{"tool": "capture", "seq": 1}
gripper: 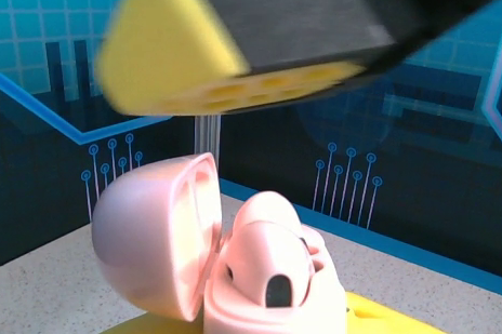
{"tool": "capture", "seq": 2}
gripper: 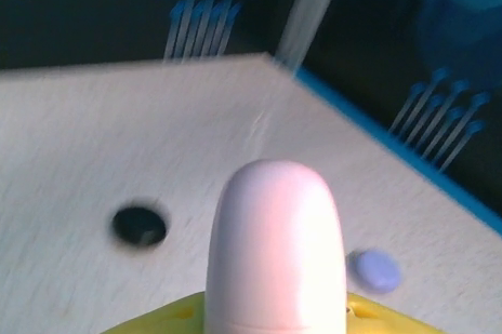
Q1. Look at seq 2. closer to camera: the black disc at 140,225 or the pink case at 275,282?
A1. The pink case.

